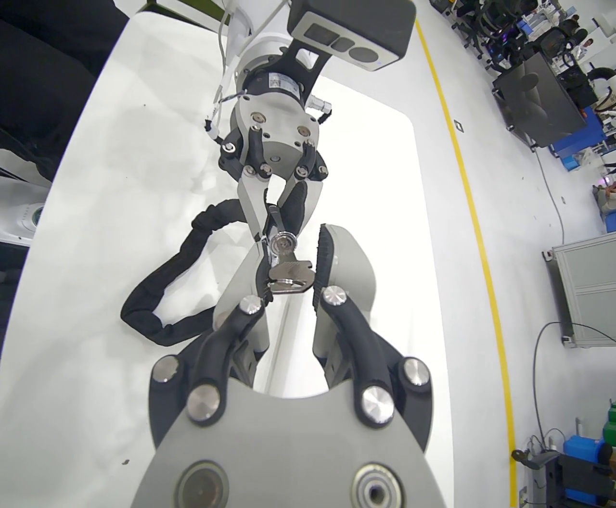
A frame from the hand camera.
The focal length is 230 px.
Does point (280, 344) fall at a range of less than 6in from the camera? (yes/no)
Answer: No.
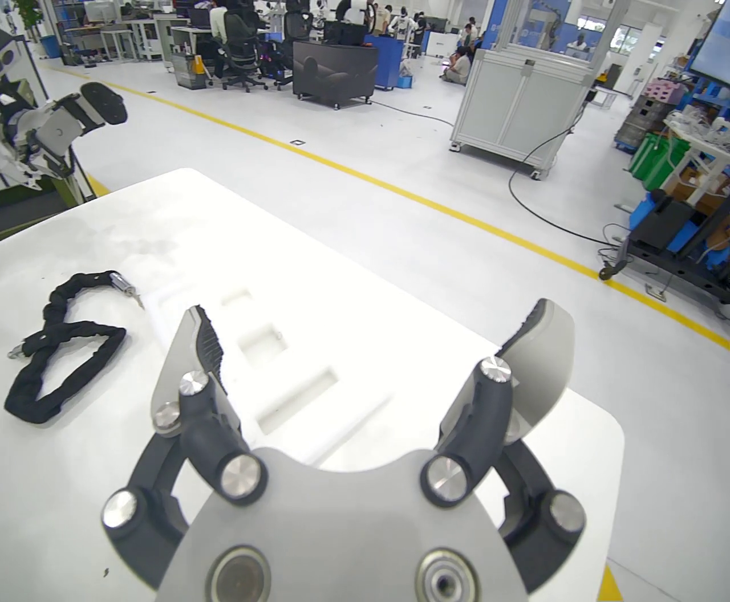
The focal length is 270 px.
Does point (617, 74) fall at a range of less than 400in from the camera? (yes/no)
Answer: Yes.
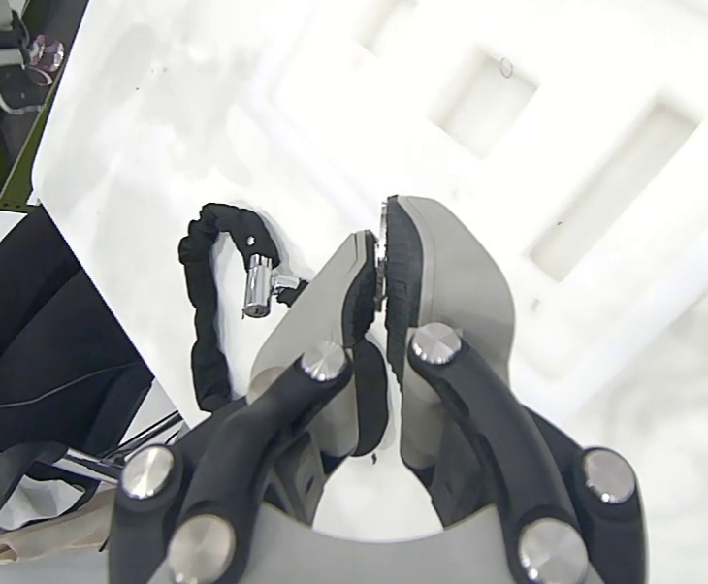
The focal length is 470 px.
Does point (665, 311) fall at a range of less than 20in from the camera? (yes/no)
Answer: Yes.
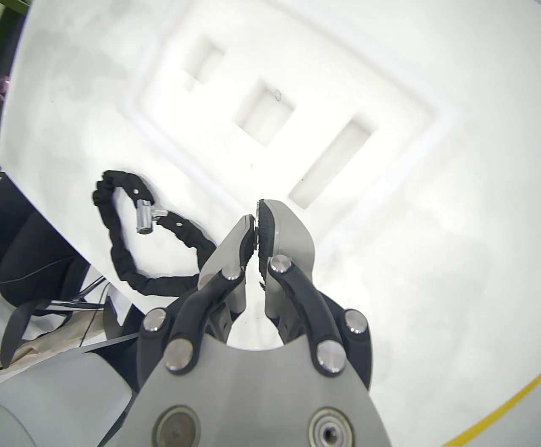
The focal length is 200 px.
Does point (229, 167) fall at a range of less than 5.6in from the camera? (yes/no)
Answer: No.
